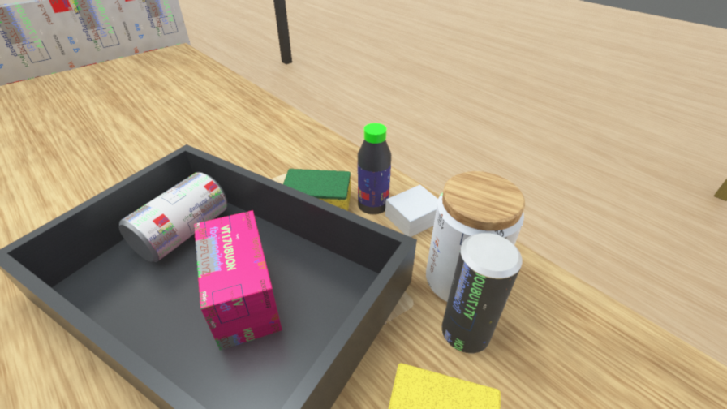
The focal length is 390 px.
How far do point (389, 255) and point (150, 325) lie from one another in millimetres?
279

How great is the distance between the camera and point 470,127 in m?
2.023

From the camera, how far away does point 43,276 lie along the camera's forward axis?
45.7 cm

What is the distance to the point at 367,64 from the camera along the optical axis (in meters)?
2.661

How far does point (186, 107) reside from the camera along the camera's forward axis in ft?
2.725

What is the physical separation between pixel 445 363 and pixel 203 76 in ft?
2.863

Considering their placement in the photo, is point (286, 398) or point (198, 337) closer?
point (286, 398)

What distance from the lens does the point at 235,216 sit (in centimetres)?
45.5

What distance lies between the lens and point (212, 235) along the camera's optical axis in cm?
43.1

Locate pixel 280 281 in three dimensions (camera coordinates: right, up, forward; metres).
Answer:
(-0.103, -0.095, 0.479)

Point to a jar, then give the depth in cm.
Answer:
[468, 217], 37.1 cm

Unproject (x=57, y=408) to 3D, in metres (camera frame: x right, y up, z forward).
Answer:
(-0.291, -0.194, 0.368)

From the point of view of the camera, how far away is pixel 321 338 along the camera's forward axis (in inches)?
16.57

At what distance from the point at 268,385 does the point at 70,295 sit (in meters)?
0.276

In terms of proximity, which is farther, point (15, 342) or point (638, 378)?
point (15, 342)

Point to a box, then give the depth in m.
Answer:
[412,210], 0.535 m

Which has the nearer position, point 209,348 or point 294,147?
point 209,348

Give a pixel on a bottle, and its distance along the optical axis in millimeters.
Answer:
(374, 170), 523 millimeters

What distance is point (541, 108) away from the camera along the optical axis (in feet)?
7.171

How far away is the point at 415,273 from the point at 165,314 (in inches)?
11.71
